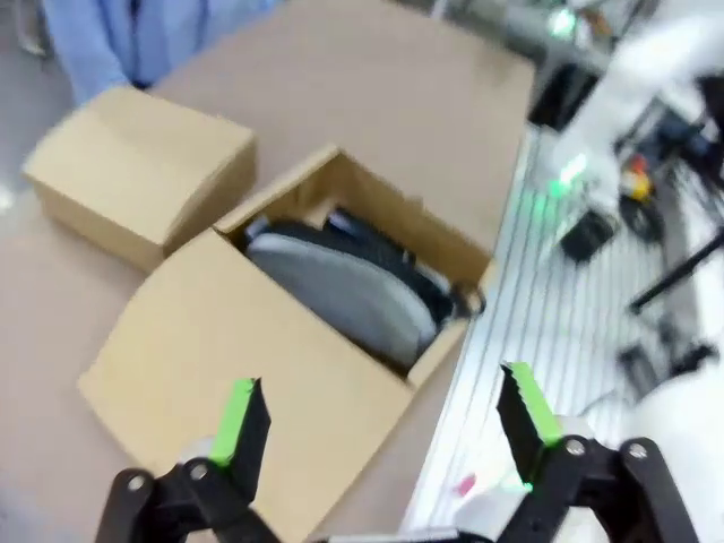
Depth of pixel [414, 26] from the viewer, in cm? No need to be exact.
That's 85 cm.
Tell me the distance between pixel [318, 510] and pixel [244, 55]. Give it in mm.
It comes to 731 mm.
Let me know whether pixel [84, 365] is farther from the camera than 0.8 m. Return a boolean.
False
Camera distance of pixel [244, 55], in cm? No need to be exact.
It's roughly 67 cm from the lens.
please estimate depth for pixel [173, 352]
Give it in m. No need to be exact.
That's 0.32 m.
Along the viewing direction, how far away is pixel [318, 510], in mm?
Estimated at 271 mm.
